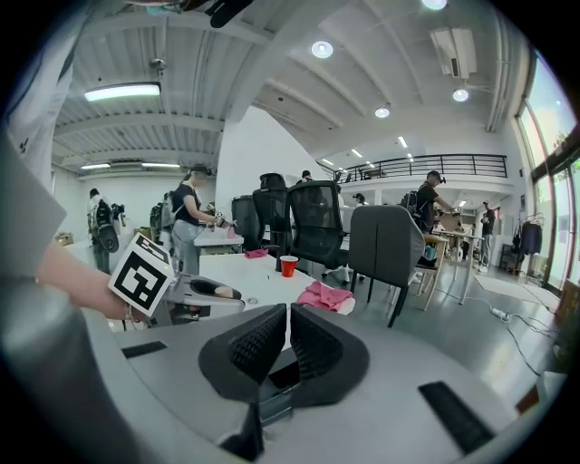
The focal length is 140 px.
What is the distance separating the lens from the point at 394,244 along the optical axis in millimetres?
580

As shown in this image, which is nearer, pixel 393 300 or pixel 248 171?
pixel 393 300

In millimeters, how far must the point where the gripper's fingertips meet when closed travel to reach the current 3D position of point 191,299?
147

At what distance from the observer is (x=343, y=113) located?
193.21 inches

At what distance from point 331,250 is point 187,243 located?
144.0 cm

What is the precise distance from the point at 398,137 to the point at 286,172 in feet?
16.76

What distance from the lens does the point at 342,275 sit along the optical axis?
1.81 meters

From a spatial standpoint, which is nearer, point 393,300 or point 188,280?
point 188,280

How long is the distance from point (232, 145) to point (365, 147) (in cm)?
641.6

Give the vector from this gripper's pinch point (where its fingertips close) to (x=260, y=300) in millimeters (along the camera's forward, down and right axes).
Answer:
(293, 151, -85)

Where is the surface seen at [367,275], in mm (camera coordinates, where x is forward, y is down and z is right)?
(768, 253, 482)

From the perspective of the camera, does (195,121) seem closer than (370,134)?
Yes

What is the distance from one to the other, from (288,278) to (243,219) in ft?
5.15

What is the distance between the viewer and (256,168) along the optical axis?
278.0 cm

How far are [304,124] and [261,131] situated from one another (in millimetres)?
4633

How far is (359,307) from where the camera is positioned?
1.08 metres

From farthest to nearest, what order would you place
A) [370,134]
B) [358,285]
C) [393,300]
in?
[370,134], [358,285], [393,300]

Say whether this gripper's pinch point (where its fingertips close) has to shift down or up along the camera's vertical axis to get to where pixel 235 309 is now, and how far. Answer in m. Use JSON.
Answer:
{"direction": "down", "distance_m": 0.066}

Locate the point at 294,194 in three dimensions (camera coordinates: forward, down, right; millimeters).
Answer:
(1091, -334, 34)

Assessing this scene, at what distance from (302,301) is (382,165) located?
6957mm

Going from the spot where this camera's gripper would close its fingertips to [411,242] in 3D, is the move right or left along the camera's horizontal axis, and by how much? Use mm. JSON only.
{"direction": "right", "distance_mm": 577}

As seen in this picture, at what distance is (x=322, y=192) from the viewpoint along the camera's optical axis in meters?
0.89

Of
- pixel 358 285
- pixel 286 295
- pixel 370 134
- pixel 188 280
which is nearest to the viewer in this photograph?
pixel 188 280

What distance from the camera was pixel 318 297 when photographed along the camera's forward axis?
1.296ft

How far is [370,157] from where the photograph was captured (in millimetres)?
5594

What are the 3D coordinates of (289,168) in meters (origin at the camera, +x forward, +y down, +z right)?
(3.398, -1.774, -0.010)

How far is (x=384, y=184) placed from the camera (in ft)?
15.82
